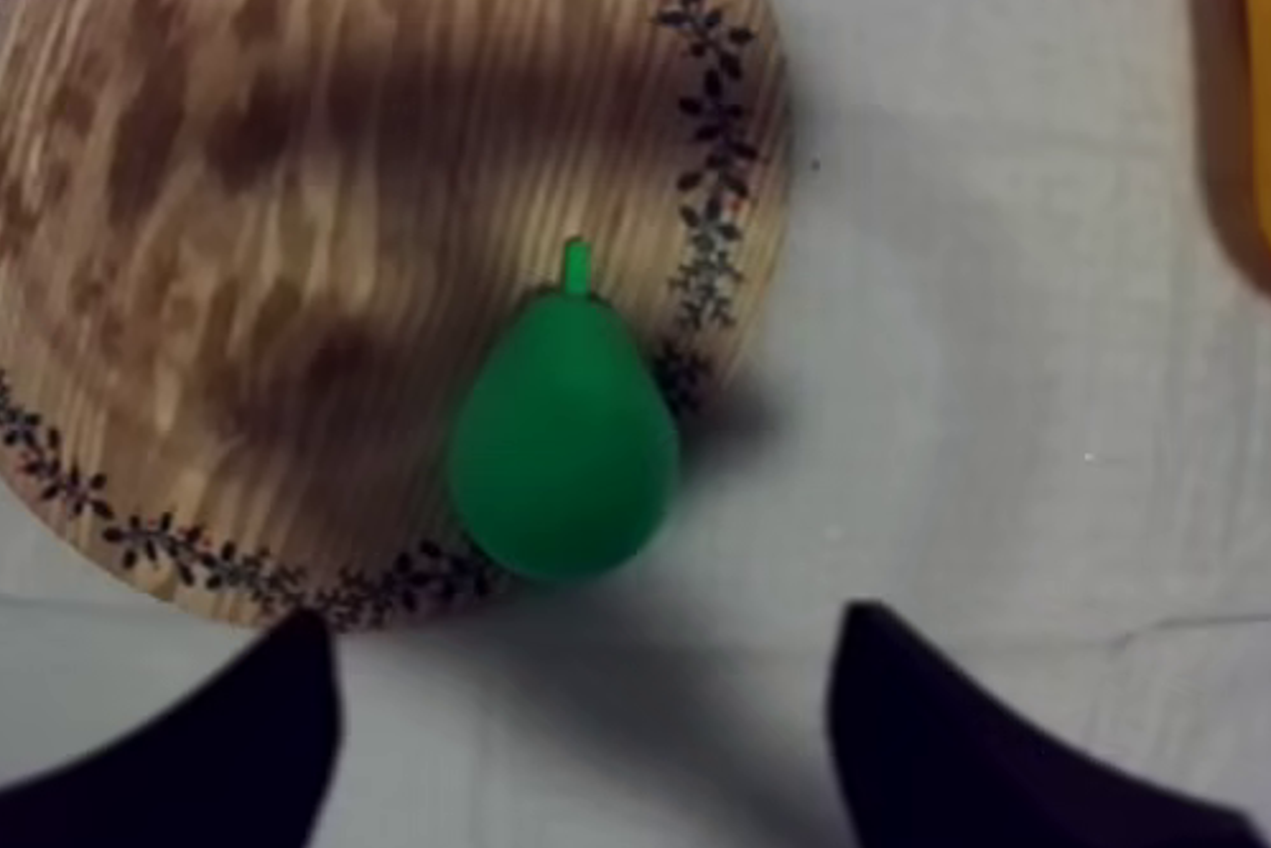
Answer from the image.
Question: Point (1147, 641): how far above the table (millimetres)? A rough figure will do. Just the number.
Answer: 0

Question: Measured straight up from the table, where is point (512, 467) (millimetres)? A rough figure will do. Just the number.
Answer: 66

